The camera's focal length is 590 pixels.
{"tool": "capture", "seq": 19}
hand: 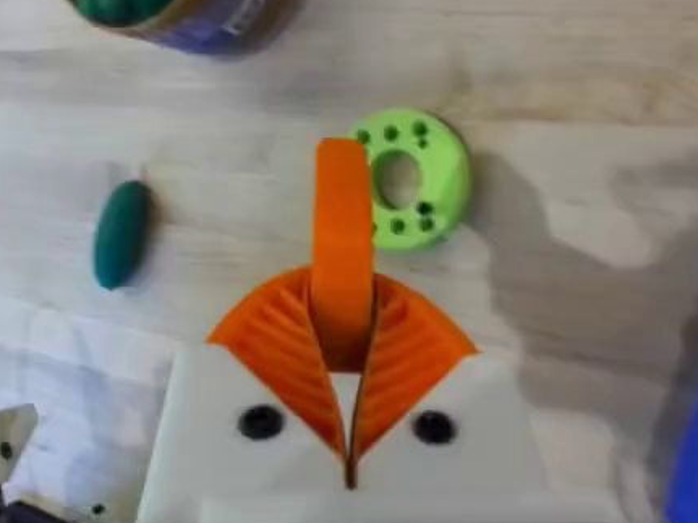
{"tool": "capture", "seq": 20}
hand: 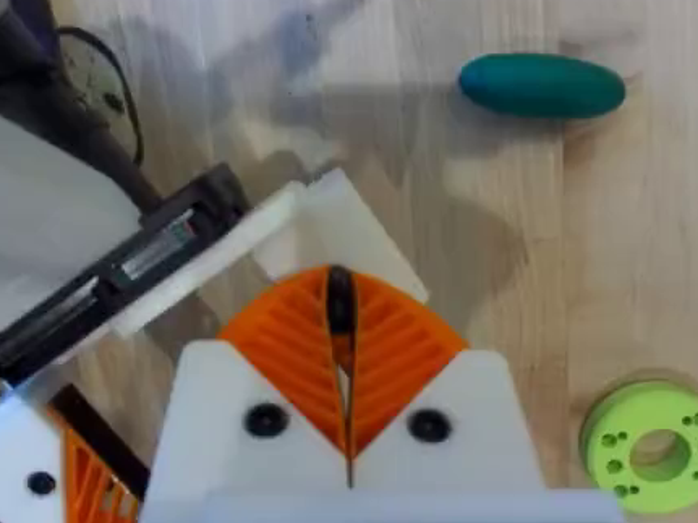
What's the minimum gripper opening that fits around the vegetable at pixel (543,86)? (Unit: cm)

Approximately 3.3cm

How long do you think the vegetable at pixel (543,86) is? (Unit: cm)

Approximately 8.9cm

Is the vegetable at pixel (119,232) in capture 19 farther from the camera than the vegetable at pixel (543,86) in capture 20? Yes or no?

Yes

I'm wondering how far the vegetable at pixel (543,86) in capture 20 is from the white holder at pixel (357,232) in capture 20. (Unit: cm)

Approximately 18.0cm

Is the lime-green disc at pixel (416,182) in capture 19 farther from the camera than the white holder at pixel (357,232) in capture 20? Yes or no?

Yes

